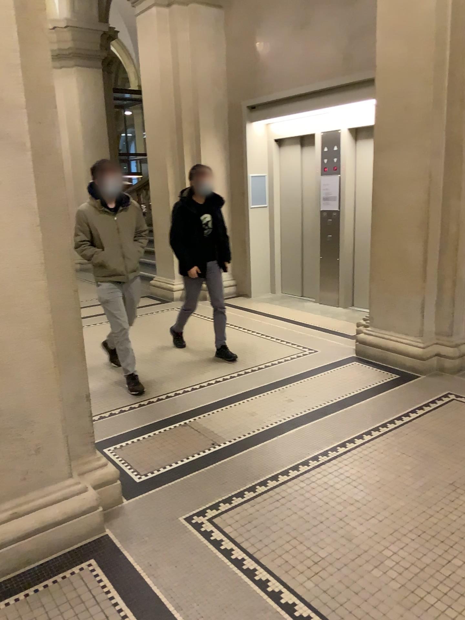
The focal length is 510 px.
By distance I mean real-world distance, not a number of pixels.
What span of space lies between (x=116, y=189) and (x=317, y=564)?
120 inches

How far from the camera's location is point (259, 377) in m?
4.34

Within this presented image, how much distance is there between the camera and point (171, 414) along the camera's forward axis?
146 inches

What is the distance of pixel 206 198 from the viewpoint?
4703 millimetres

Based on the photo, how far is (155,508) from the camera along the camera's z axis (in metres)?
2.62

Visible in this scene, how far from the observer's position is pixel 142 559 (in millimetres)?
2252

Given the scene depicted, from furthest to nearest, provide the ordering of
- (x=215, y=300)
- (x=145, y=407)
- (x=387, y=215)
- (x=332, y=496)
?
1. (x=215, y=300)
2. (x=387, y=215)
3. (x=145, y=407)
4. (x=332, y=496)

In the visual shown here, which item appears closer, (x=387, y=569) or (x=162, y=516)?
(x=387, y=569)

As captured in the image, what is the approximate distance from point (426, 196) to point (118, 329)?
8.82 feet

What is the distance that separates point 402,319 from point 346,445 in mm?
1715

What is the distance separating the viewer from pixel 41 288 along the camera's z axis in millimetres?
2229

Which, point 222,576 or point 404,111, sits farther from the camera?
point 404,111

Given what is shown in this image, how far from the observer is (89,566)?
223 cm

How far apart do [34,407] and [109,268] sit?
6.49 ft

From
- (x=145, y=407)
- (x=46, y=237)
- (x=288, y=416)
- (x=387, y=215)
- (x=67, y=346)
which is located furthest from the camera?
(x=387, y=215)

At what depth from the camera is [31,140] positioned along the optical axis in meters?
2.11

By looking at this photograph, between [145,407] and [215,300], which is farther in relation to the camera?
[215,300]

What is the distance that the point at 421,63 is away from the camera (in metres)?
4.00

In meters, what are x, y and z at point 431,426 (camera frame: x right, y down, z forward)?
(1.29, 0.80, 3.33)

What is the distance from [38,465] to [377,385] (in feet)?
8.77

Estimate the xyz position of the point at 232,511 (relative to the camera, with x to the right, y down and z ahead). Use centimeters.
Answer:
(1, 104, 258)

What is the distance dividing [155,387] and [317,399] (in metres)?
1.33

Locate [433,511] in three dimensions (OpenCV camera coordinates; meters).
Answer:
(0.98, 1.01, 2.50)
